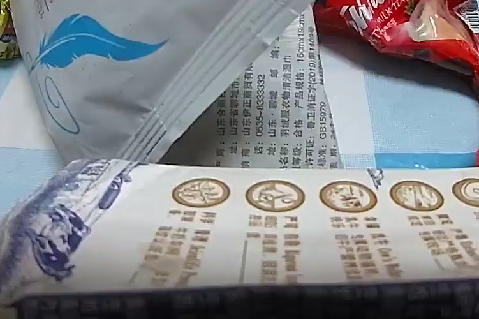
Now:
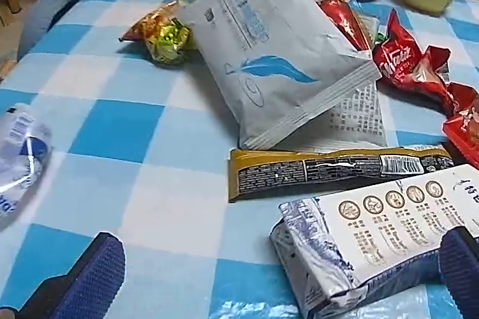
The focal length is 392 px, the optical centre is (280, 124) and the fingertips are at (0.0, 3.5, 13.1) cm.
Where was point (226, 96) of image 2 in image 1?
[43, 113]
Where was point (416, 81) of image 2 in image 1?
[417, 41]
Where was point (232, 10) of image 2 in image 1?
out of view
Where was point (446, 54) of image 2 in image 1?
out of view
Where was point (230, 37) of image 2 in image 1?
out of view
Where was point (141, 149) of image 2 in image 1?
out of view
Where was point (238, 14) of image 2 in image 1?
out of view
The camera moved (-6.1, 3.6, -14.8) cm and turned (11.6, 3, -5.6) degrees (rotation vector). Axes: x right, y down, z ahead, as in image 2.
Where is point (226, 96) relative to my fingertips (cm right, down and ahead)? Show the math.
Same point in image 1: (43, 113)
Lens distortion: too large to triangulate
Depth by eye ~ 25.4 cm
Right of the camera = (x - centre x) * depth / focal length = (226 - 280) * 25.4 / 392 = -3.5 cm
Down from the camera = (y - centre y) * depth / focal length = (96 - 124) * 25.4 / 392 = -1.8 cm
From the fingertips = (right, down, depth) - fingertips = (-3.5, -1.8, 25.4) - (0.0, 3.5, 13.1) = (-3.5, -5.3, 12.3) cm
Between the fingers? no
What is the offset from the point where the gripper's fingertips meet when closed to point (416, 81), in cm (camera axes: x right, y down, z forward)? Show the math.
Same point in image 1: (417, 41)
Lens distortion: small
With the camera's turn undone = (417, 41) rotated by (-11.6, -3, 5.6) degrees = (395, 134)
Shift in y = 134 - 81 = 53 px
Pixels from centre = 134 - 124 = 10 px
Depth = (focal length * move down - pixels from centre * move ahead) / shift = (392 * 3.6 - 10 * (-14.8)) / 53 = (1411.2 - (-148)) / 53 = 1559.2 / 53 = 29.4 cm
Right of the camera ~ 10.7 cm
Down from the camera ~ -3.4 cm
From the fingertips = (right, down, depth) - fingertips = (10.7, -3.4, 29.4) - (0.0, 3.5, 13.1) = (10.7, -6.9, 16.3) cm
Between the fingers? no
